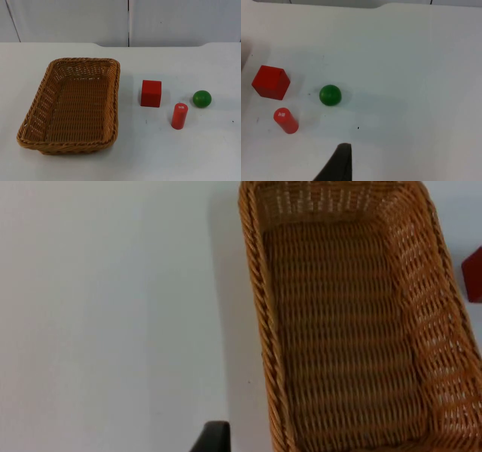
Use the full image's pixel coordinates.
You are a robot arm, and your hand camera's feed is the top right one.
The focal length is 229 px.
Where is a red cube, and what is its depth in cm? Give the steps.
Position in the image: (271, 82)
Edge pixels: (254, 78), (288, 86)
Size in pixels = sqrt((288 - 254)^2 + (86 - 78)^2) = 35 px
Actual size ≈ 6.9 cm
Depth = focal length * actual size / size in pixels = 229 * 6.9 / 35 = 45.1 cm
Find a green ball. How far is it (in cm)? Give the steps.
Position in the image: (330, 95)
Edge pixels: (319, 95), (341, 95)
Size in pixels = 341 - 319 = 22 px
Actual size ≈ 4.4 cm
Depth = focal length * actual size / size in pixels = 229 * 4.4 / 22 = 45.8 cm
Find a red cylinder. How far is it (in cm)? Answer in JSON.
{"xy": [286, 120], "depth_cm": 39.9}
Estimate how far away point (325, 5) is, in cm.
63.5
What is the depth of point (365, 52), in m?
0.548
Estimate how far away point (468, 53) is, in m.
0.538
